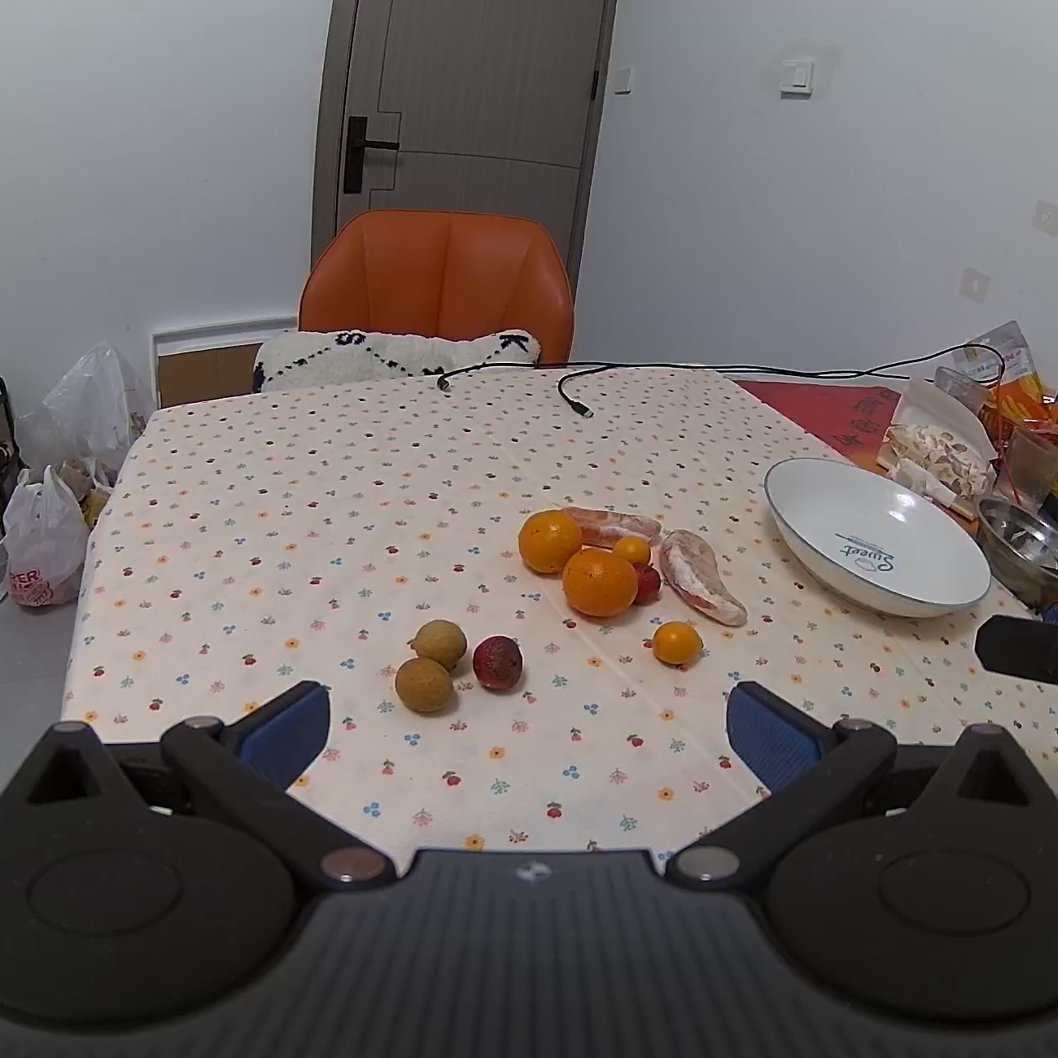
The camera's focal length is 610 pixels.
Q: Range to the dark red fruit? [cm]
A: Approx. 28.5cm
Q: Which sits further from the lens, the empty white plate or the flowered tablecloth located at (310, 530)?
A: The empty white plate
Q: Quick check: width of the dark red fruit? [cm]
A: Approx. 2.5cm
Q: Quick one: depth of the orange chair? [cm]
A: Approx. 100.9cm
